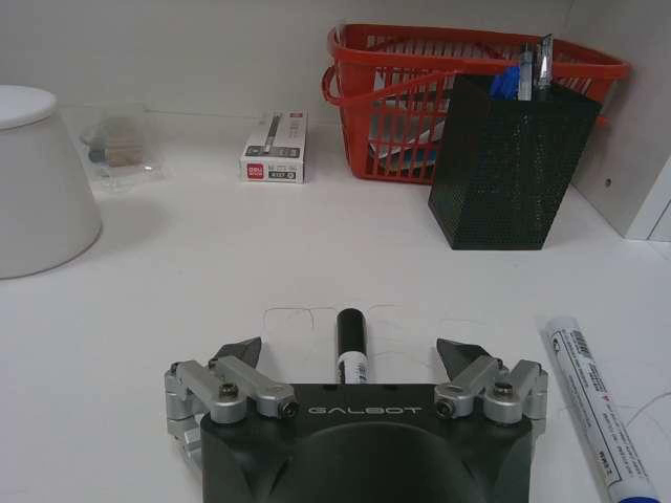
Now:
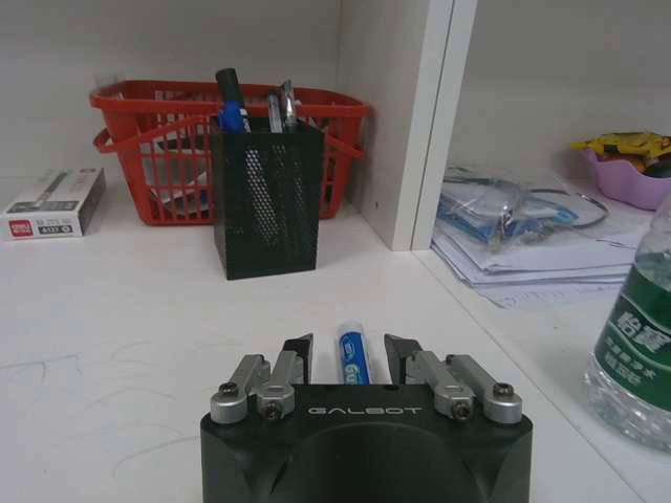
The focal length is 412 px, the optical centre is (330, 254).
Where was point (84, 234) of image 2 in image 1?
[304, 181]
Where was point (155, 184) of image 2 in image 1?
[377, 140]
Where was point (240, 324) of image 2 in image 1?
[476, 299]
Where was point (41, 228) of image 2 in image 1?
[271, 173]
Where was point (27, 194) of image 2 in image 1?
[256, 137]
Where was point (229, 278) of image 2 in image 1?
[453, 247]
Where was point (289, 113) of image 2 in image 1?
[544, 74]
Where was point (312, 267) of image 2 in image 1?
[539, 246]
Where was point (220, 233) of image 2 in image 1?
[448, 198]
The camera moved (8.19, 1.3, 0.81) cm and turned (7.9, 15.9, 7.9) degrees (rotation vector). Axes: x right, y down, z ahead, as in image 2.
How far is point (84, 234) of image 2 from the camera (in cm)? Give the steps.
In image 1: (304, 181)
Lens distortion: small
Corrected for the turn = (304, 181) rotated by (-7.9, -15.9, -7.9) degrees = (179, 249)
Disparity in x = 179 - 84 = 95 px
Pixels from centre = 179 - 330 = -151 px
Depth = (focal length * move right - pixels from centre * move ahead) / disparity = (412 * 8.19 - (-151) * 0.81) / 95 = (3374.28 - (-122.31)) / 95 = 3496.59 / 95 = 36.8 cm
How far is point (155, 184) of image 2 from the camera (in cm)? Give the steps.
In image 1: (377, 140)
Lens distortion: small
Corrected for the turn = (377, 140) rotated by (-7.9, -15.9, -7.9) degrees = (250, 201)
Disparity in x = 250 - 155 = 95 px
Pixels from centre = 250 - 330 = -80 px
Depth = (focal length * move right - pixels from centre * move ahead) / disparity = (412 * 8.19 - (-80) * 0.81) / 95 = (3374.28 - (-64.8)) / 95 = 3439.08 / 95 = 36.2 cm
